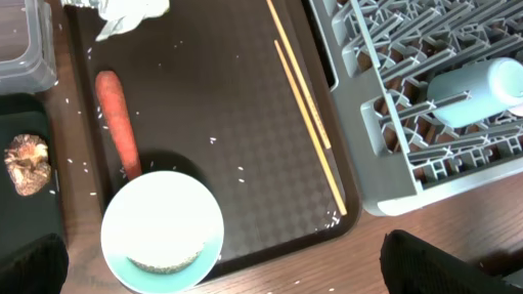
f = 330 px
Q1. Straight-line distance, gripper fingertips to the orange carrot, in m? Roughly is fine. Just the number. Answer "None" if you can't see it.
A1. 0.30

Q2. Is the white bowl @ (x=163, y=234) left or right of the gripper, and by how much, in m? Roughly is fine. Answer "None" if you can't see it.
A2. left: 0.07

